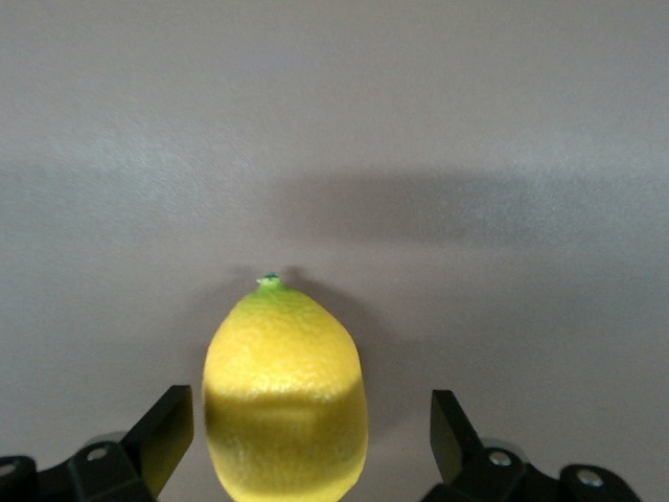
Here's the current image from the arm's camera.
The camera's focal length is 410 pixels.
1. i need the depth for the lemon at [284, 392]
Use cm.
Relative to the camera, the lemon at [284, 392] sits at a depth of 13 cm.
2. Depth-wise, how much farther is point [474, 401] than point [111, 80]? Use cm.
The depth of point [474, 401] exceeds that of point [111, 80] by 3 cm.
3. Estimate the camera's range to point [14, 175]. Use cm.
Point [14, 175] has a depth from the camera of 17 cm.
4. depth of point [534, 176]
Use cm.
Looking through the camera, point [534, 176] is about 18 cm away.
